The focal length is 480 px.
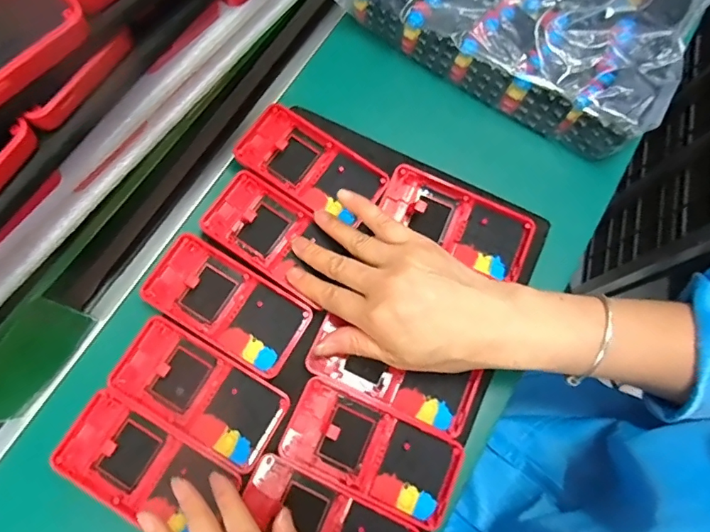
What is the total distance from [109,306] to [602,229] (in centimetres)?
93.7

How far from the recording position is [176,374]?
35.8cm

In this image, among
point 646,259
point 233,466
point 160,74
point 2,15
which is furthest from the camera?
point 646,259

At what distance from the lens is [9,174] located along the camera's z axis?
194mm

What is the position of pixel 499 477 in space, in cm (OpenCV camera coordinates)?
(11.4, 16.9, 39.4)

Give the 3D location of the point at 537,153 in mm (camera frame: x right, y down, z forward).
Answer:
(168, -104, 459)

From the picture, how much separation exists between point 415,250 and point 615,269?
0.696m

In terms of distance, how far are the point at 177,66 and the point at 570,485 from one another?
0.386 metres

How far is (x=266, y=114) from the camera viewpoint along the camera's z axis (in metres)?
0.408

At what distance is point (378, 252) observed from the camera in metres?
0.344

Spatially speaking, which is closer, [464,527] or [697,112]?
[464,527]

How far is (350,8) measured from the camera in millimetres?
447

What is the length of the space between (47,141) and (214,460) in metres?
0.231

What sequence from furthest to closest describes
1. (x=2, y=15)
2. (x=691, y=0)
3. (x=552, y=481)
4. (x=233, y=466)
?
(x=691, y=0)
(x=552, y=481)
(x=233, y=466)
(x=2, y=15)

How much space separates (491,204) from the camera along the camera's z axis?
1.330ft

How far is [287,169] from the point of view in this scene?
1.345 feet

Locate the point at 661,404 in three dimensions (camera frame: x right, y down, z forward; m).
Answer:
(0.222, 0.101, 0.370)

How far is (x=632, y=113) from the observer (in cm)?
40.9

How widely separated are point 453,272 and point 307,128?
0.589ft

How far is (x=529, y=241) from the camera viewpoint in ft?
1.317

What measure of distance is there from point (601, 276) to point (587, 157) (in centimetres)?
54.8

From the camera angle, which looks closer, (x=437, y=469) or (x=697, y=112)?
(x=437, y=469)

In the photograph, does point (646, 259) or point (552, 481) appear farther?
point (646, 259)
